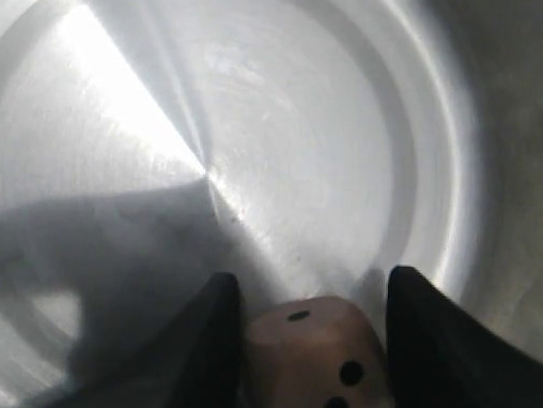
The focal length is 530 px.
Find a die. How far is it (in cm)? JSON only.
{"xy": [320, 380], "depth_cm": 10.5}
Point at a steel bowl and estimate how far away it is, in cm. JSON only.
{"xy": [485, 165], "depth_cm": 14.1}
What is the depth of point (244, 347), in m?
0.115
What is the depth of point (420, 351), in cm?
9.1
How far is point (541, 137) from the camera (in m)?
0.126
